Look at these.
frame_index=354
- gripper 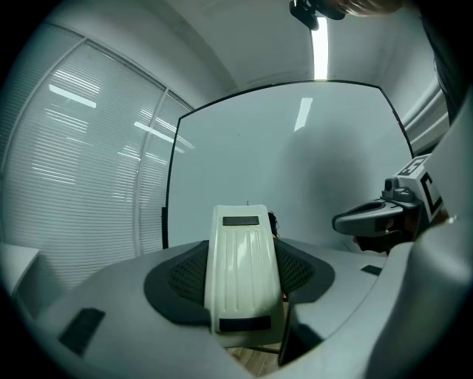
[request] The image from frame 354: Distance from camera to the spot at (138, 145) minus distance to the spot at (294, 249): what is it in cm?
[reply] 58.1 cm
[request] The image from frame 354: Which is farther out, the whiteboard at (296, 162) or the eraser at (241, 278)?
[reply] the whiteboard
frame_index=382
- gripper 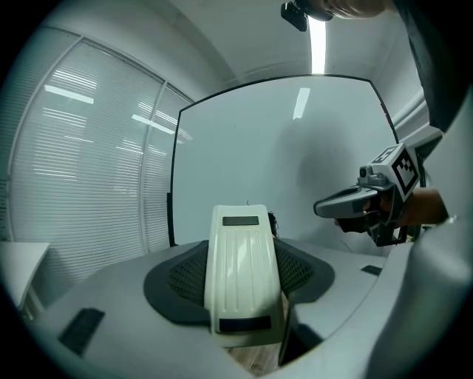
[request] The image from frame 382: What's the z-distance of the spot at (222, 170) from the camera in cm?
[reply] 49.0 cm
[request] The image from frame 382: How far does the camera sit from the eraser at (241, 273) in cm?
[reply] 7.1 cm
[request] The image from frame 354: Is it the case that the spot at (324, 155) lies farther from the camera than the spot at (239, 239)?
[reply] yes
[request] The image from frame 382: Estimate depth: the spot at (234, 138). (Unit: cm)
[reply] 48.3 cm
